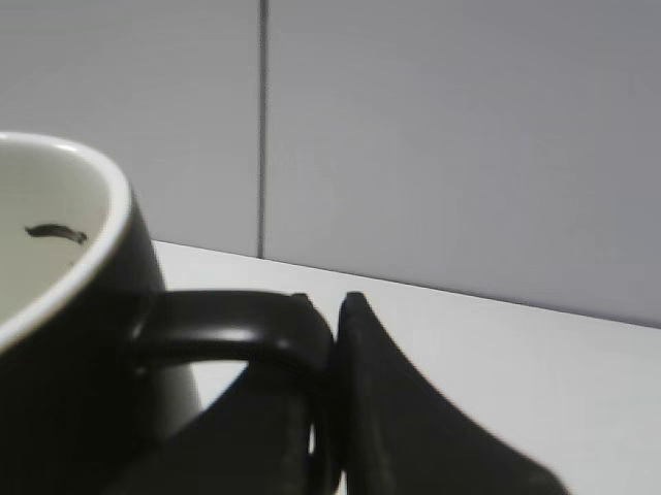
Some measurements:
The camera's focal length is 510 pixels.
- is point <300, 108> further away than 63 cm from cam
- no
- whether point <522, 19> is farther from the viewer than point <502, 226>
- no
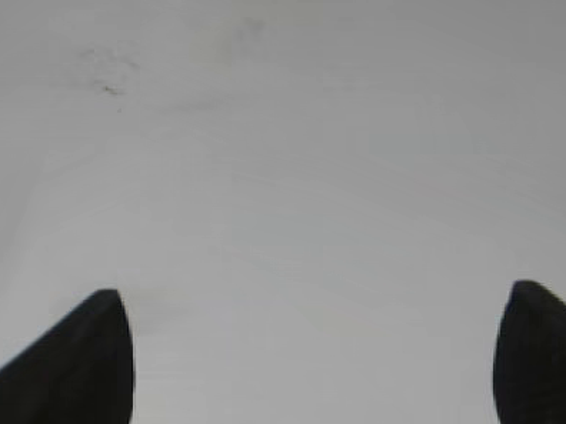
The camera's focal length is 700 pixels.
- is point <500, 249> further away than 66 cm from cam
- no
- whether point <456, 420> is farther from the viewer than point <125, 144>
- no
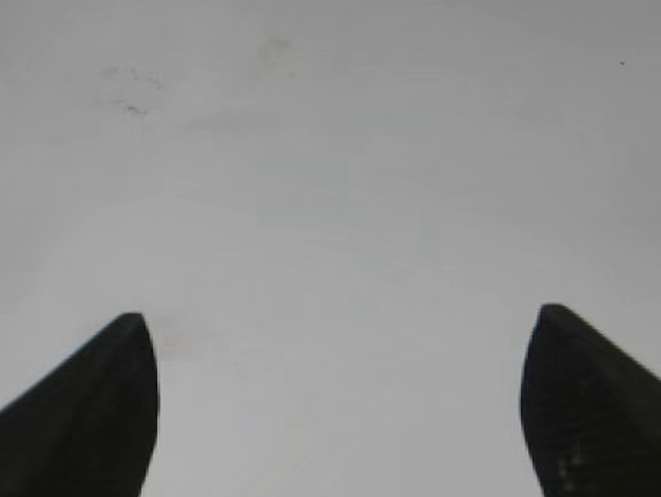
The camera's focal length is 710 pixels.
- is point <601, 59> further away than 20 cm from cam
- yes
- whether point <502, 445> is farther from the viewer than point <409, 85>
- no
